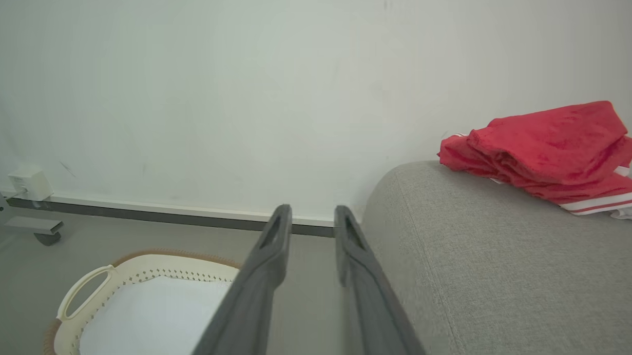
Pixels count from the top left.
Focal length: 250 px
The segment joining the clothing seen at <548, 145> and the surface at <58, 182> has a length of 121cm.
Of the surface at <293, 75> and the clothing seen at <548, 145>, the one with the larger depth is the surface at <293, 75>.
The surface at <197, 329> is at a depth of 44cm.
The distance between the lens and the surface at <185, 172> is 71cm.
